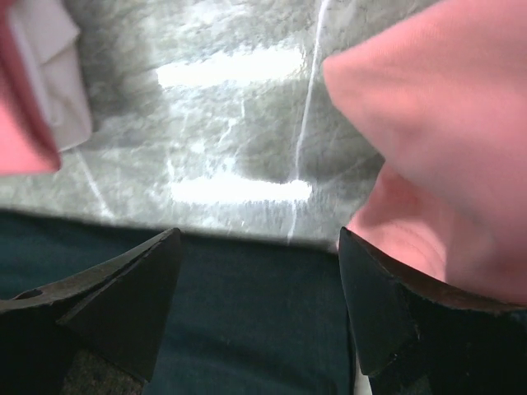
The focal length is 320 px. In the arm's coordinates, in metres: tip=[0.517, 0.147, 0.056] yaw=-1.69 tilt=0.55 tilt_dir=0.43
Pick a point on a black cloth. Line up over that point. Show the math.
Black cloth: at (257, 325)
Spot straight below the gripper: (279, 207)
Gap right in the picture: about -0.015 m
Gap up in the picture: about -0.093 m
Picture right, in the arm's axes = (cos(yaw), sin(yaw)) = (cos(-1.69), sin(-1.69)) = (-0.119, -0.993)
Picture up, in the arm's axes = (-sin(yaw), cos(yaw)) = (0.993, -0.119)
Move = gap right * picture right + gap up * picture up = -0.015 * (-0.119, -0.993) + (-0.093) * (0.993, -0.119) = (-0.091, 0.026) m
New position = tip + move = (0.517, 0.147) + (-0.091, 0.026) = (0.426, 0.173) m
Distance to move = sqrt((-0.091)^2 + 0.026^2) = 0.095 m
Already lined up (within 0.02 m)? 0.095 >= 0.02, so no
